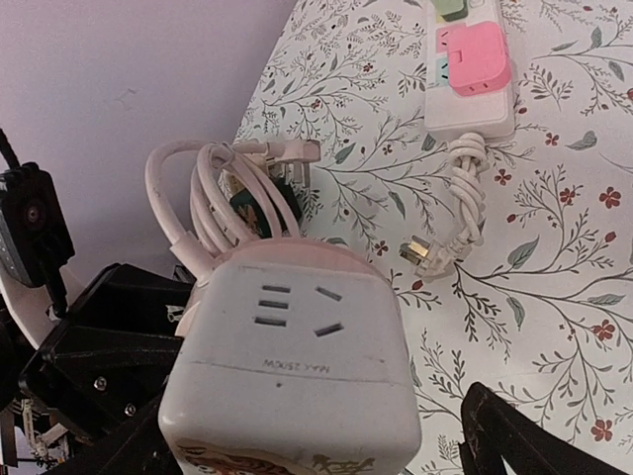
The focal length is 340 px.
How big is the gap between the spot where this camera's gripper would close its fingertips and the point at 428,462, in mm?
224

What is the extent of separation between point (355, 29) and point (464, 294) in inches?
14.99

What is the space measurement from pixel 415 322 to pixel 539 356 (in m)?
0.11

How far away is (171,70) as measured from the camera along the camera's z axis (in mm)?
512

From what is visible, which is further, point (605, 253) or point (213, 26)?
point (213, 26)

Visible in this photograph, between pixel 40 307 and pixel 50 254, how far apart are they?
3.4 centimetres

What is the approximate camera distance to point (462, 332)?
0.818 feet

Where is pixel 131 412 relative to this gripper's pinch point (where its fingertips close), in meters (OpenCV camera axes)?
(-0.092, 0.033, 0.038)

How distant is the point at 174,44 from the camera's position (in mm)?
495

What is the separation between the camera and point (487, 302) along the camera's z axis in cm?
24.0

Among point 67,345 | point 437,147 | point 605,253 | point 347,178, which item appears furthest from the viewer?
point 347,178

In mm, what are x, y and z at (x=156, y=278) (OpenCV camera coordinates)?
(-83, 22, 160)

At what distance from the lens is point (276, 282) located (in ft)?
0.30

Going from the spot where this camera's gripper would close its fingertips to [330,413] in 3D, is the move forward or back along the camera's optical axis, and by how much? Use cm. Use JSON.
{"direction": "back", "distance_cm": 3.5}

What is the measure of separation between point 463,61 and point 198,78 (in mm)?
482

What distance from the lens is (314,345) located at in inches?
2.83

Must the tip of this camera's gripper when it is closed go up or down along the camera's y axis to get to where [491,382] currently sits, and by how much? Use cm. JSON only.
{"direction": "down", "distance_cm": 6.1}

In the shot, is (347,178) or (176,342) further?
(347,178)

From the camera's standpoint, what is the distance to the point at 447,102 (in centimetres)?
26.3

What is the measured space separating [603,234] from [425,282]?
156 millimetres

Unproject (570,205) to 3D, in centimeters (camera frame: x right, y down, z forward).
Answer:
(19.1, -2.3, 20.6)

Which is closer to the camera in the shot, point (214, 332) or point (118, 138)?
point (214, 332)

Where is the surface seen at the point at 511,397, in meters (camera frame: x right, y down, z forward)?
(0.148, 0.123, 0.208)

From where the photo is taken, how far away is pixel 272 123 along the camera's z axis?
503 millimetres

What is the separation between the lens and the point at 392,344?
0.07 m

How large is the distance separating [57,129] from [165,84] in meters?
0.21

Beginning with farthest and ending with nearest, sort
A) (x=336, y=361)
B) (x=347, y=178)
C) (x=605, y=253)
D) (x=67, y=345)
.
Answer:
1. (x=347, y=178)
2. (x=605, y=253)
3. (x=67, y=345)
4. (x=336, y=361)
